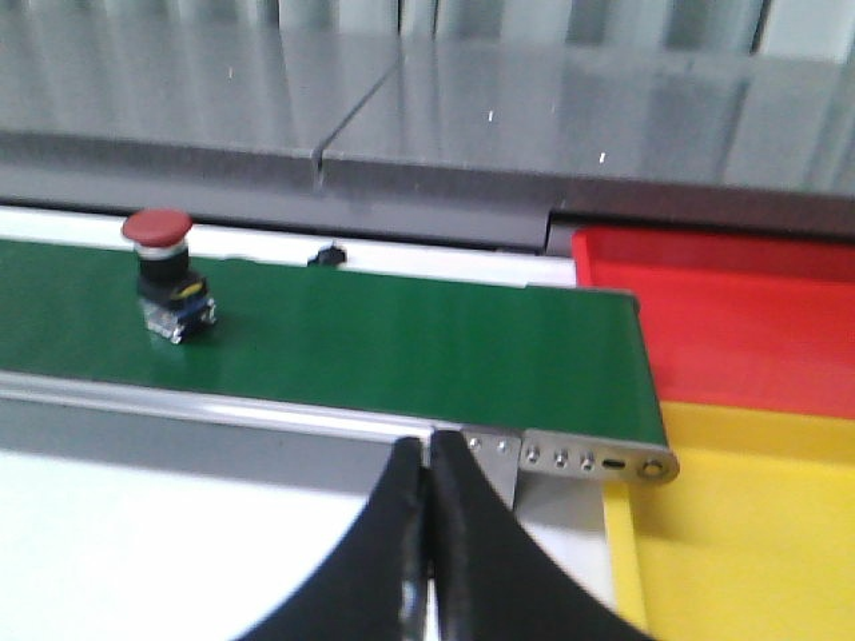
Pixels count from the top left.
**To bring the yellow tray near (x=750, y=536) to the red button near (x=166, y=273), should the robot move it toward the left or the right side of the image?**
left

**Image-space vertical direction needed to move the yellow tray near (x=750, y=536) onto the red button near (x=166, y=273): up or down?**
up

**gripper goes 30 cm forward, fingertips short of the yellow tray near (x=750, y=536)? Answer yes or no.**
No

